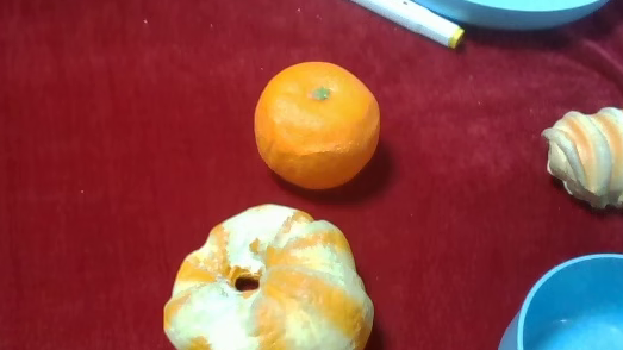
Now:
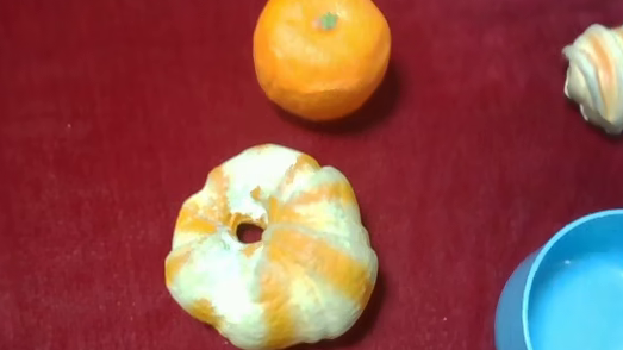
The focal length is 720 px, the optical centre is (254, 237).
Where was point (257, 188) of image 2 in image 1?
[256, 240]
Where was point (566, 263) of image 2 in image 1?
[563, 322]
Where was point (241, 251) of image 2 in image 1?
[238, 295]
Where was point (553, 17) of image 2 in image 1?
[532, 113]
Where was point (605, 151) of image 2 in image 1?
[593, 226]
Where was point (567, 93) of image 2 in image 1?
[550, 171]
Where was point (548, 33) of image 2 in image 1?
[528, 125]
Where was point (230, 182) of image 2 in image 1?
[230, 237]
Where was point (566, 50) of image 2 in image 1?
[545, 132]
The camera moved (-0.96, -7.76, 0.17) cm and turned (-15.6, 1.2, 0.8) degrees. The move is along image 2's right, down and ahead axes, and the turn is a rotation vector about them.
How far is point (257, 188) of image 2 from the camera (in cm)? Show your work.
Same point in image 1: (256, 240)
Lens distortion: small
Corrected for the turn = (256, 240) rotated by (15.6, -1.2, -0.8) degrees = (239, 39)
Shift in y = 39 - 188 = -149 px
Pixels from centre = 39 - 237 = -198 px
Depth = (focal length · move down - pixels from centre · move ahead) / shift = (720 · (-7.76) - (-198) · 0.17) / (-149) = (-5587.2 - (-33.66)) / (-149) = -5553.54 / (-149) = 37.3 cm
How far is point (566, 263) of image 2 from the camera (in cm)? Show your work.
Same point in image 1: (563, 322)
Lens distortion: small
Corrected for the turn = (563, 322) rotated by (15.6, -1.2, -0.8) degrees = (547, 121)
Shift in y = 121 - 263 = -142 px
Pixels from centre = 121 - 237 = -116 px
Depth = (focal length · move down - pixels from centre · move ahead) / shift = (720 · (-7.76) - (-116) · 0.17) / (-142) = (-5587.2 - (-19.72)) / (-142) = -5567.48 / (-142) = 39.2 cm
